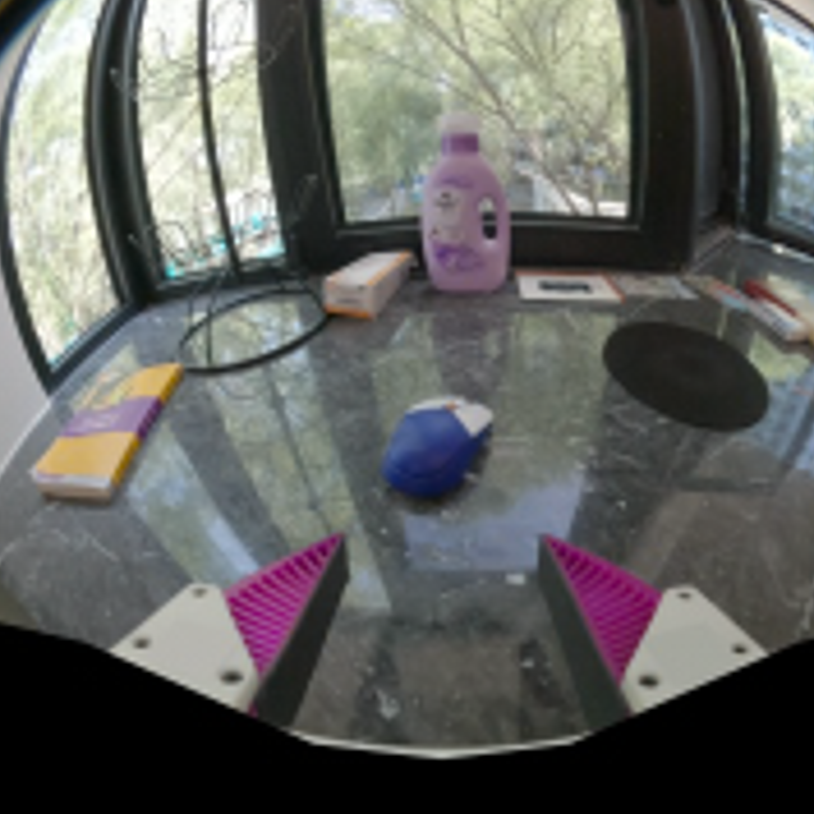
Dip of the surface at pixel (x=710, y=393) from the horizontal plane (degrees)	1°
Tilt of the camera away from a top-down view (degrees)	53°
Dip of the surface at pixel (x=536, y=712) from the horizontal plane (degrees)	0°
